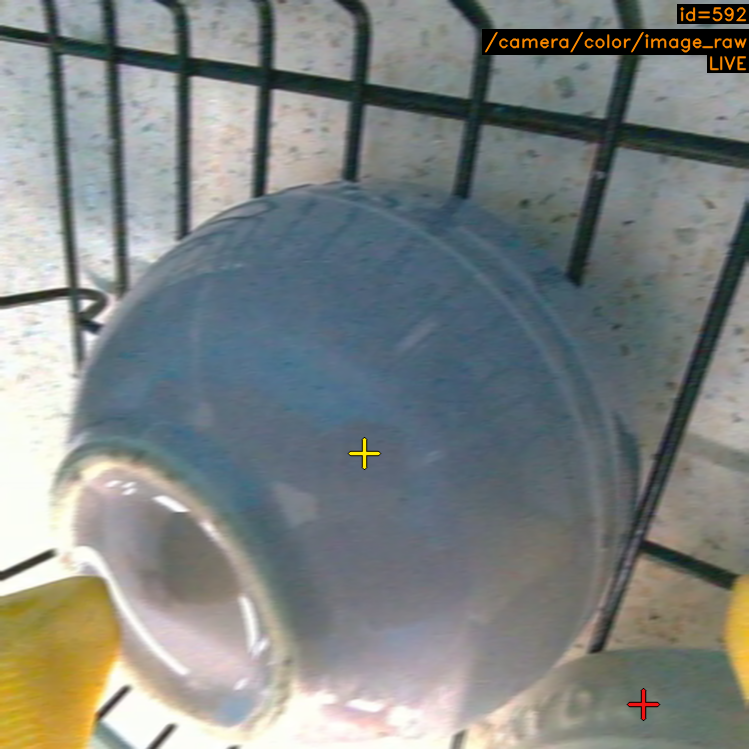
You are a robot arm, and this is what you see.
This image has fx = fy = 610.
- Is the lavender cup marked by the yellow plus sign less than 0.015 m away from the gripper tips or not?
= no
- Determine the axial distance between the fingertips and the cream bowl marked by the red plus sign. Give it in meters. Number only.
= 0.007
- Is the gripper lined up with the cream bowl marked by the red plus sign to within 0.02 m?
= no
